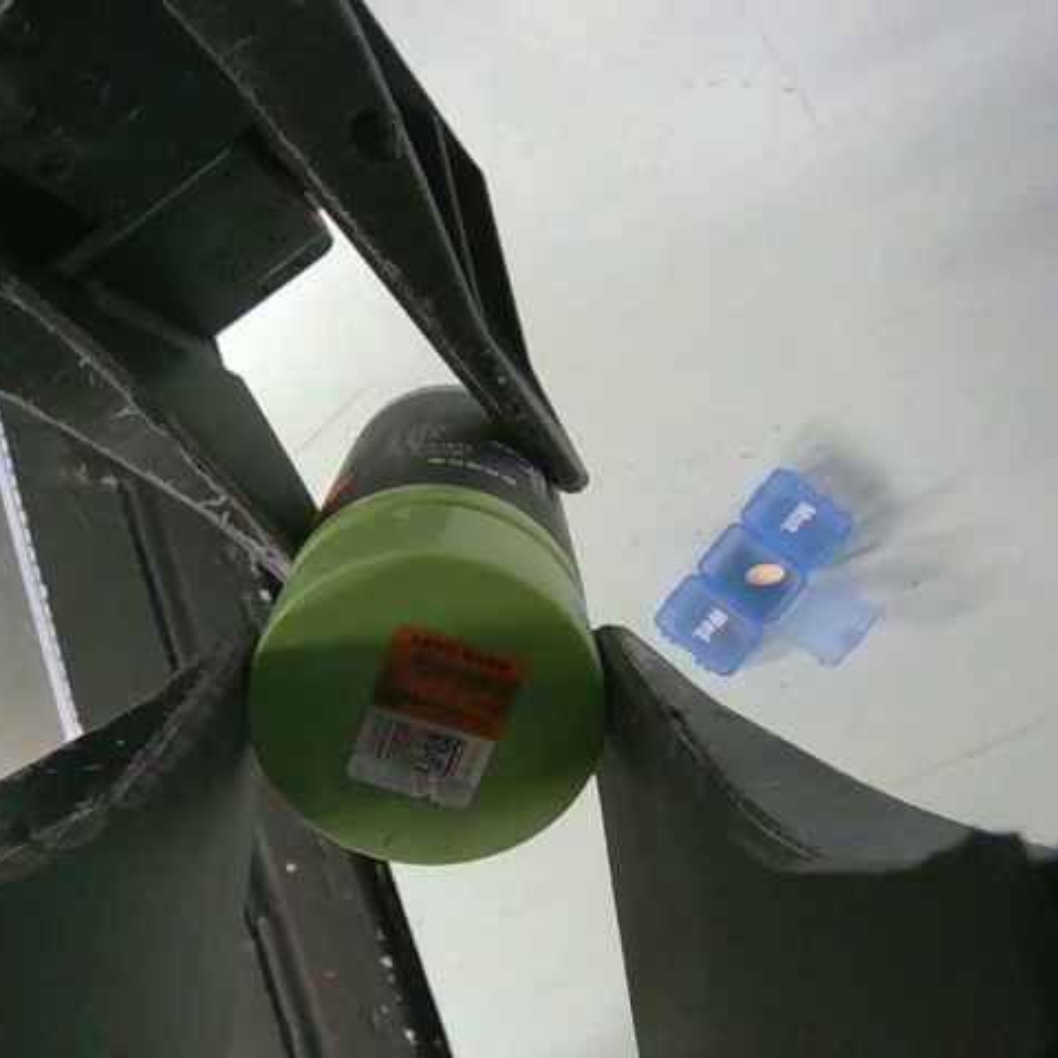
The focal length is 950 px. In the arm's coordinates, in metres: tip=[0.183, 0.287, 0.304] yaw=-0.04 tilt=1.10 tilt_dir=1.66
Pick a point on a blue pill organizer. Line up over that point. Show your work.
Blue pill organizer: at (704, 616)
Going straight down, the gripper lands at: (432, 641)
Offset right in the picture ≈ 0.047 m
Offset up in the picture ≈ 0.032 m
Picture right, in the arm's axes = (cos(yaw), sin(yaw)) = (cos(-0.04), sin(-0.04)) = (0.999, -0.040)
Picture up, in the arm's axes = (-sin(yaw), cos(yaw)) = (0.040, 0.999)
Move = offset right * picture right + offset up * picture up = 0.047 * (0.999, -0.040) + 0.032 * (0.040, 0.999) = (0.048, 0.030) m
Goal = tip + move = (0.183, 0.287) + (0.048, 0.030) = (0.231, 0.317) m
Distance to move = sqrt(0.048^2 + 0.030^2) = 0.057 m
Lined up before the move (within 0.02 m)? 0.057 >= 0.02, so no
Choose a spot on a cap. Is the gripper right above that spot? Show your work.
Cap: at (419, 730)
Going straight down, the gripper lands at: (432, 641)
Offset right in the picture ≈ 0.003 m
Offset up in the picture ≈ -0.014 m
Picture right, in the arm's axes = (cos(yaw), sin(yaw)) = (cos(-0.04), sin(-0.04)) = (0.999, -0.040)
Picture up, in the arm's axes = (-sin(yaw), cos(yaw)) = (0.040, 0.999)
Move = offset right * picture right + offset up * picture up = 0.003 * (0.999, -0.040) + (-0.014) * (0.040, 0.999) = (0.002, -0.014) m
Goal = tip + move = (0.183, 0.287) + (0.002, -0.014) = (0.185, 0.273) m
Distance to move = sqrt(0.002^2 + (-0.014)^2) = 0.014 m
Lined up (within 0.02 m)? 0.014 < 0.02, so yes
